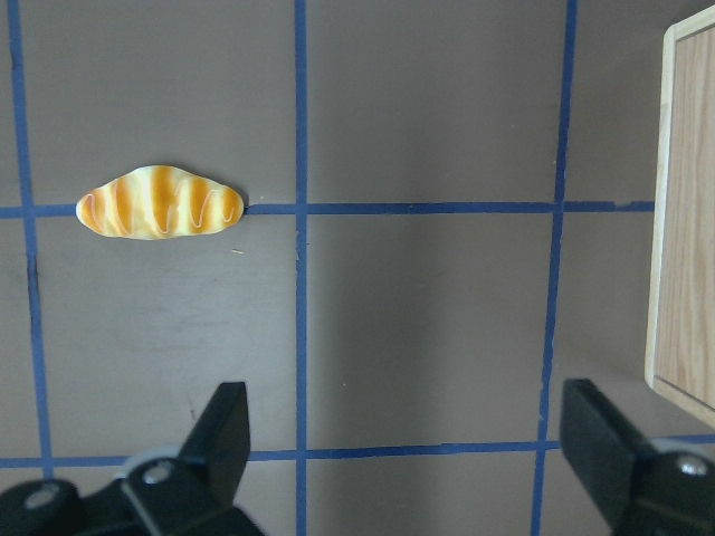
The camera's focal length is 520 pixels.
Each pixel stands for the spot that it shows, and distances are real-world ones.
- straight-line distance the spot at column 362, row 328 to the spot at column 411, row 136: 18.1 centimeters
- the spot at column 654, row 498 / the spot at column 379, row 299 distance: 39.9 centimeters
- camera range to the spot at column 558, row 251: 48.9 centimeters
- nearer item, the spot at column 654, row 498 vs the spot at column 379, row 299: The spot at column 654, row 498
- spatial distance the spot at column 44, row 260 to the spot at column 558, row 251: 46.5 centimeters
